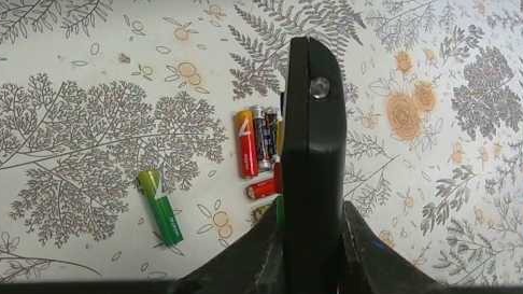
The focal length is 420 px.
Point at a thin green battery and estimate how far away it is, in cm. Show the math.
Location: (150, 178)
Opposite edges: (146, 170), (175, 243)
Span in the image = √((175 - 146)² + (243 - 170)²) = 79 px
True span ≈ 4.3 cm
Distance from the camera = focal length × true span / span in the image = 420 × 4.3 / 79 = 22.9 cm
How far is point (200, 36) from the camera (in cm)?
27.5
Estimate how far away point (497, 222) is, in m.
0.428
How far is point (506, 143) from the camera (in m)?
0.472
